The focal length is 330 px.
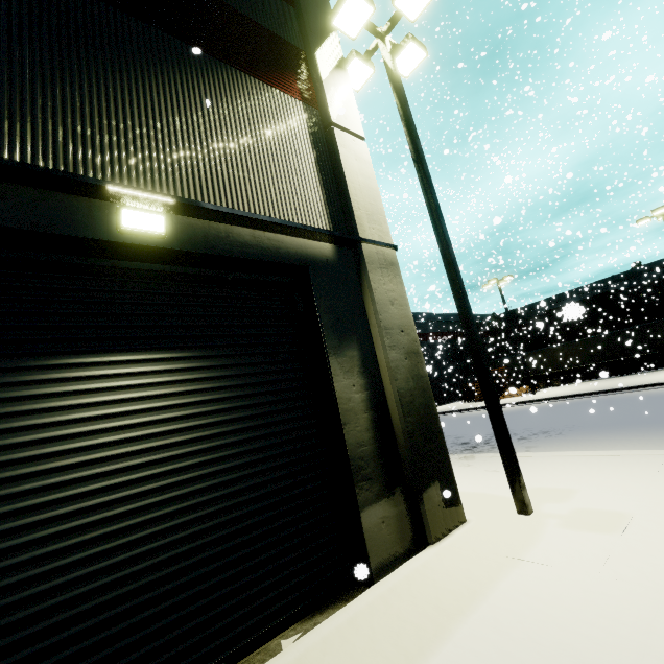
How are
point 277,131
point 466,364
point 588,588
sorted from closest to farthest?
point 588,588 → point 277,131 → point 466,364

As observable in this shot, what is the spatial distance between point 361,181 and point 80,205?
4.62 meters

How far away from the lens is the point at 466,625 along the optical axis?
310 centimetres

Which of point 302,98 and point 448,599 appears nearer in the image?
point 448,599

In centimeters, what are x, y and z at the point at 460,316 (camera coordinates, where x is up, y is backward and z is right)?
(27, -593, 229)

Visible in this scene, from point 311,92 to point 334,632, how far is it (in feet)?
27.8

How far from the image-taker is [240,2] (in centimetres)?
613

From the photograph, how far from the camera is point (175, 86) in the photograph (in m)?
4.70

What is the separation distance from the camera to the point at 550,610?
3063mm

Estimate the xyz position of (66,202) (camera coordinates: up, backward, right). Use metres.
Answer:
(1.34, -3.43, -2.73)

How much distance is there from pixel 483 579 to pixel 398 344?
3.25m

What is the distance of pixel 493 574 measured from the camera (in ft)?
12.4

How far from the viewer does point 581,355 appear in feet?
103

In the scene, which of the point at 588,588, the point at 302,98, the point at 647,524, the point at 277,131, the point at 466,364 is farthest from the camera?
the point at 466,364

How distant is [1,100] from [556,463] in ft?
35.1

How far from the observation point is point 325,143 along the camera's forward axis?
6424 mm

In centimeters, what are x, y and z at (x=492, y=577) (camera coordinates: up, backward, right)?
(-275, -375, 180)

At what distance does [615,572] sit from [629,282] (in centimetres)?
5015

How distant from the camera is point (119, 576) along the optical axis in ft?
10.2

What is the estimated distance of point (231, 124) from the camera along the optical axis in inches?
201

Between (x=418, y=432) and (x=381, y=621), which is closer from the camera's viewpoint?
(x=381, y=621)

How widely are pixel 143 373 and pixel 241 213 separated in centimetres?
232

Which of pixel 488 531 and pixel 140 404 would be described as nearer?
pixel 140 404
